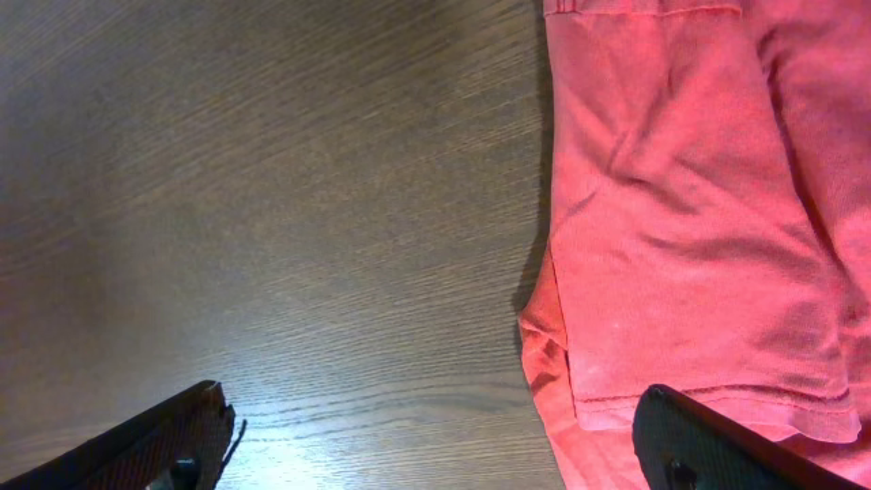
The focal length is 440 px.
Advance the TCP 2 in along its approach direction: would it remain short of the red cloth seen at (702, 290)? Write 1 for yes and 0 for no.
1

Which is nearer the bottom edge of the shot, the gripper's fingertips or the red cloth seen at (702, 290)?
The gripper's fingertips.

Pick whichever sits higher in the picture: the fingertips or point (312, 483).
The fingertips.

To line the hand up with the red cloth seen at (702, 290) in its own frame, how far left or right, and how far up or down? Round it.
12 cm to the right / 3 cm down.

